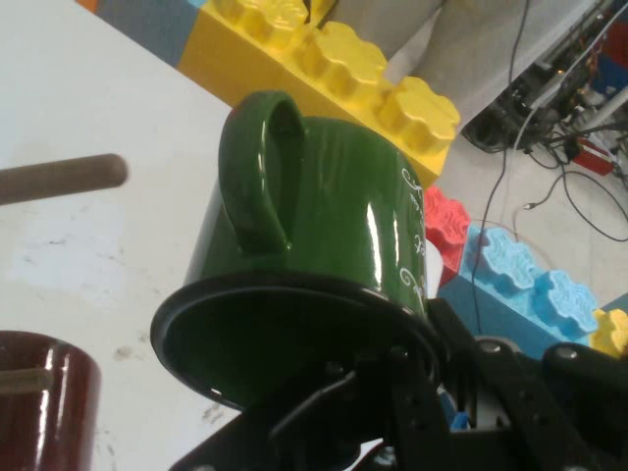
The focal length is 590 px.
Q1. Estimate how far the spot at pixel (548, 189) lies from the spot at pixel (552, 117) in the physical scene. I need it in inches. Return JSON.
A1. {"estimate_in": 10}

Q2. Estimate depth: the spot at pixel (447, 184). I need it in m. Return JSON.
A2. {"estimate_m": 1.84}

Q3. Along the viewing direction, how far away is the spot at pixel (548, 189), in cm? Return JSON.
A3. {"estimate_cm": 212}

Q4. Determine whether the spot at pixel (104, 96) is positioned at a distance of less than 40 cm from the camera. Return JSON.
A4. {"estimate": false}

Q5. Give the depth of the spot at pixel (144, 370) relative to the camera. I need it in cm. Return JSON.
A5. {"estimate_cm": 45}

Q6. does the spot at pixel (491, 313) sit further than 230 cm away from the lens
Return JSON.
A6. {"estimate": false}

